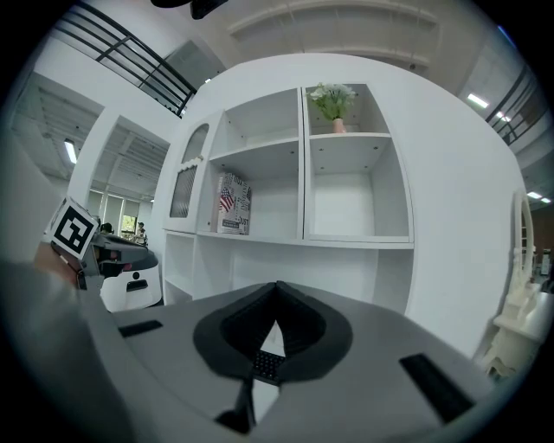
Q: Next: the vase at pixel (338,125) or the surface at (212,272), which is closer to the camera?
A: the vase at pixel (338,125)
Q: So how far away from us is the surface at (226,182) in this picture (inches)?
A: 20.1 in
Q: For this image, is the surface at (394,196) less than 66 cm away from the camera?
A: yes
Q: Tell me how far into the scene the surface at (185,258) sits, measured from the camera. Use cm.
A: 64.9 cm
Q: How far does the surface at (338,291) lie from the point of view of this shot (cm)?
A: 47.0 cm
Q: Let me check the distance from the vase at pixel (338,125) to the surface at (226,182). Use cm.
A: 49.1 cm
